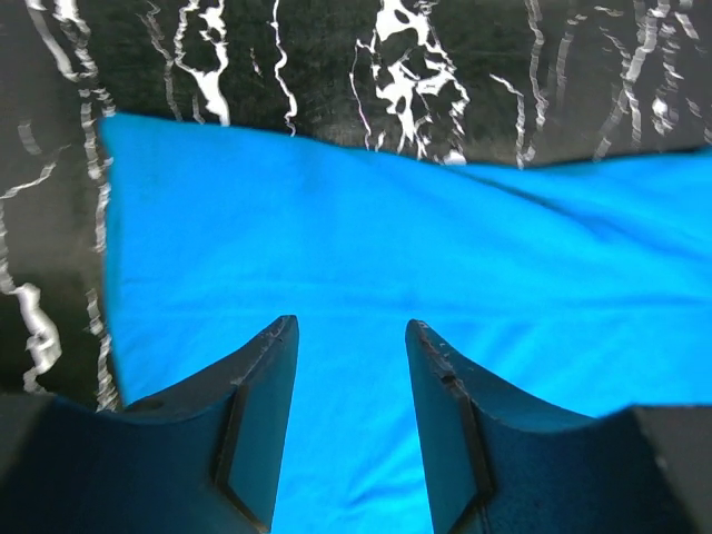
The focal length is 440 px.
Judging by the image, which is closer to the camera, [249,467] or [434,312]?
[249,467]

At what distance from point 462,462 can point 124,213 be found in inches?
8.42

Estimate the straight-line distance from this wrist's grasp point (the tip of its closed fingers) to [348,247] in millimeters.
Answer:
107

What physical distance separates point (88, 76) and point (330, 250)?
14.7 centimetres

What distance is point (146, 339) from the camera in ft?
0.821

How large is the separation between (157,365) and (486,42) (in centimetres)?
26.2

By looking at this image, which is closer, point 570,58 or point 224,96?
point 224,96

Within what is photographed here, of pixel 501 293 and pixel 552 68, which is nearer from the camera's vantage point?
pixel 552 68

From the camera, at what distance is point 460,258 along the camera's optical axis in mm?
265

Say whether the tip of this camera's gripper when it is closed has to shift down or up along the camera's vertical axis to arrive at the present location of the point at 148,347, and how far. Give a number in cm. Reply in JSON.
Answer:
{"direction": "down", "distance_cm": 2.5}

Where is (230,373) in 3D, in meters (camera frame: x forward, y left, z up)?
(0.091, 0.027, -0.022)

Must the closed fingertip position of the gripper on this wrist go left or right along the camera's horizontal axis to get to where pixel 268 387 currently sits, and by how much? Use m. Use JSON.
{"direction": "left", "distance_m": 0.019}

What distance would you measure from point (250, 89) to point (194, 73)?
0.092ft

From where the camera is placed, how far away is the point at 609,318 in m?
0.303

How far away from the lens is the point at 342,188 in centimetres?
23.7

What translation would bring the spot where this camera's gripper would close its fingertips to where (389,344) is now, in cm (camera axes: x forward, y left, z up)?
(12.9, -2.3, -2.8)

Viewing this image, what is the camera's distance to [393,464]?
0.311 metres

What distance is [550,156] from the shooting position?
0.260 m

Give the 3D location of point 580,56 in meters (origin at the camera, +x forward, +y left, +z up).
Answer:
(0.244, -0.126, 0.122)

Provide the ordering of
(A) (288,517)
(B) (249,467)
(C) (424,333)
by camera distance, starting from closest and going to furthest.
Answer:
(B) (249,467) < (C) (424,333) < (A) (288,517)

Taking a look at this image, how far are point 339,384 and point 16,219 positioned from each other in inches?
7.94

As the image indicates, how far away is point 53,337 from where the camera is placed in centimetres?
24.3

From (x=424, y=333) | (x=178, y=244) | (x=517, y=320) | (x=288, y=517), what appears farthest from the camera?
(x=288, y=517)

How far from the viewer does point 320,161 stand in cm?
23.0

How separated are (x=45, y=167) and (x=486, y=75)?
0.236 meters

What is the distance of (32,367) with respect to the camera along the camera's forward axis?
24.6 cm

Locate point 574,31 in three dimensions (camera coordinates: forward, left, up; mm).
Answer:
(239, -121, 133)
